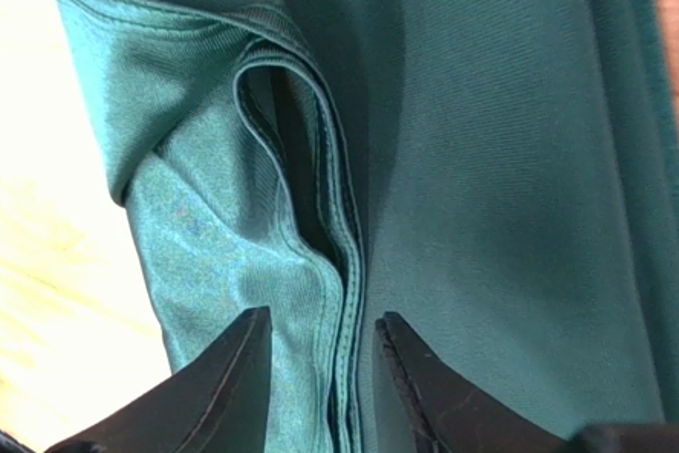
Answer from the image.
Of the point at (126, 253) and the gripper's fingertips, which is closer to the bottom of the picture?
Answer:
the gripper's fingertips
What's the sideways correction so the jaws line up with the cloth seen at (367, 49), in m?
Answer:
0.012 m to the right
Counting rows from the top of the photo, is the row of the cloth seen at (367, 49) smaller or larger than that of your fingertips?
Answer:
smaller
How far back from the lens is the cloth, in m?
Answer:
approximately 0.157 m
